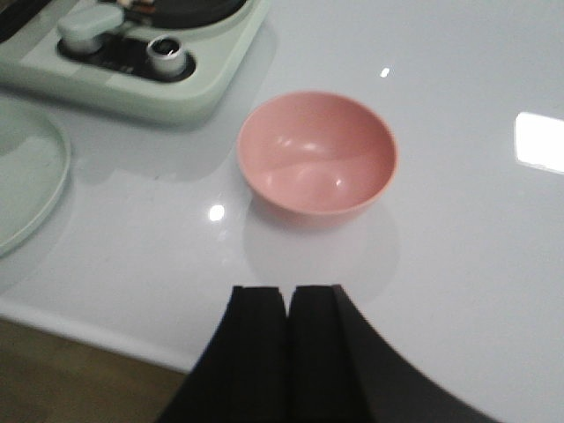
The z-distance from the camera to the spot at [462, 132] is 46.9 cm.
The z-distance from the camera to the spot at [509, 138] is 46.7 cm.
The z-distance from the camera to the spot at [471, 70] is 53.6 cm.
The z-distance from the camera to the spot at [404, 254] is 37.4 cm.
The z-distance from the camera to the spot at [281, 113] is 38.7 cm.
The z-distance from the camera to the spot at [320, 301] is 10.2 cm.
